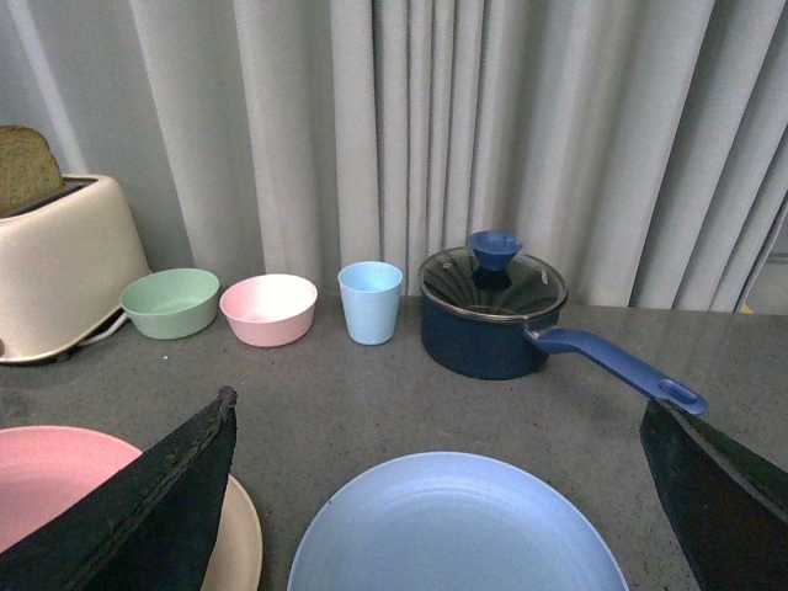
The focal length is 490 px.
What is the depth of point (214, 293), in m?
0.631
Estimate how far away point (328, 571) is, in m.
0.336
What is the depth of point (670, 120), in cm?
53.8
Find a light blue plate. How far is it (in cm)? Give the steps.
Location: (456, 530)
Endpoints: (312, 521), (589, 521)
Apparent size = 589 - 312 = 277 px
Actual size ~ 20.4 cm
Depth = focal length * actual size / apparent size = 490 * 20.4 / 277 = 36.1 cm
